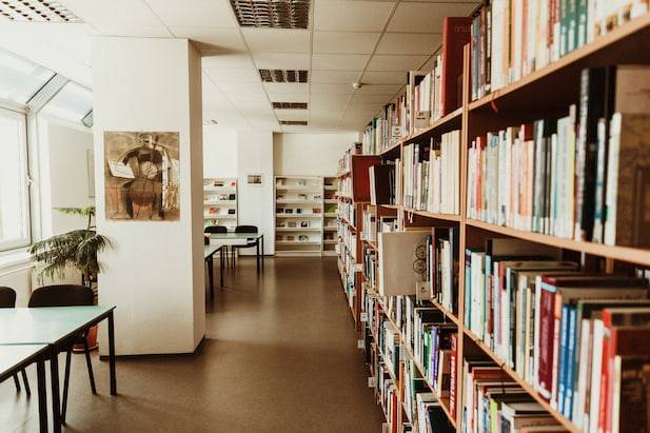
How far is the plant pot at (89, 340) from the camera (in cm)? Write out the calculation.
Edge pixels: (92, 326), (92, 351)
Real size: about 24.2 cm
Size in pixels = 351 - 326 = 25 px
Focal length: about 400 px
Depth = focal length * real size / size in pixels = 400 * 24.2 / 25 = 387.2 cm
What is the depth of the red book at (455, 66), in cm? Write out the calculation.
Edge pixels: (457, 16), (450, 113)
Real size: about 37.2 cm
Size in pixels = sqrt((457 - 450)^2 + (113 - 16)^2) = 97 px
Depth = focal length * real size / size in pixels = 400 * 37.2 / 97 = 153.4 cm
